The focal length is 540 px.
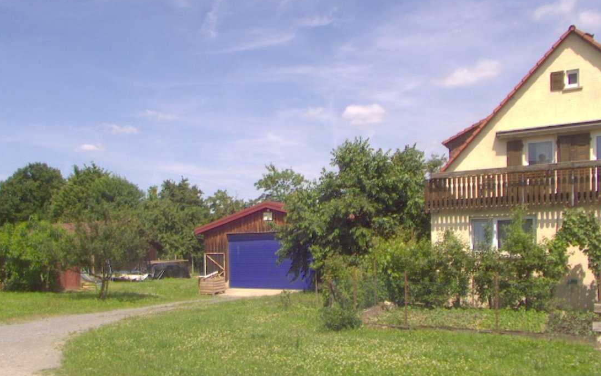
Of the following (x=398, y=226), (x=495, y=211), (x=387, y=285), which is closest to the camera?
(x=495, y=211)

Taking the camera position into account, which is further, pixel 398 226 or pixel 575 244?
pixel 398 226

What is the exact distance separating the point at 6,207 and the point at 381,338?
5933 cm

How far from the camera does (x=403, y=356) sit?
9.35 meters

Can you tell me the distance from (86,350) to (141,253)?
51.4ft

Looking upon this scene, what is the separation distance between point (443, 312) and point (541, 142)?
8521 mm

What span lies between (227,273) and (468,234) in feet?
56.5

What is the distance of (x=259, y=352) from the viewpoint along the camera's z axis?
9.57 m

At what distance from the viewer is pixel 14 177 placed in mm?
64231

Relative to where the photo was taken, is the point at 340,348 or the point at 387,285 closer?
the point at 340,348

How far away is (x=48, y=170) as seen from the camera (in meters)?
64.7

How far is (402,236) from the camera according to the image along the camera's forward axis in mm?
22584

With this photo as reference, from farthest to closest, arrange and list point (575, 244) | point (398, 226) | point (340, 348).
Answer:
point (398, 226) → point (575, 244) → point (340, 348)

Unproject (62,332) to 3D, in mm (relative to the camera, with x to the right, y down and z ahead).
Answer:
(-6314, 3649, 13577)

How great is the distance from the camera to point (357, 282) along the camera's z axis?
55.4ft

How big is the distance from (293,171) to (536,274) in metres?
49.1

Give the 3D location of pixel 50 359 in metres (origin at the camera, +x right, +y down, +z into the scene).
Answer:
(-4.72, 3.09, 9.60)

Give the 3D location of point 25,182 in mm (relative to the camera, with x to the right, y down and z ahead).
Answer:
(-32336, -789, 61678)

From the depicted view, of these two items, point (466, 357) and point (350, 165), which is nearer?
point (466, 357)

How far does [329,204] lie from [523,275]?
968cm

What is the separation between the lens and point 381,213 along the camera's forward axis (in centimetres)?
2385

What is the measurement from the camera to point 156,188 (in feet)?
232

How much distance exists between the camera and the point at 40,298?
71.1ft
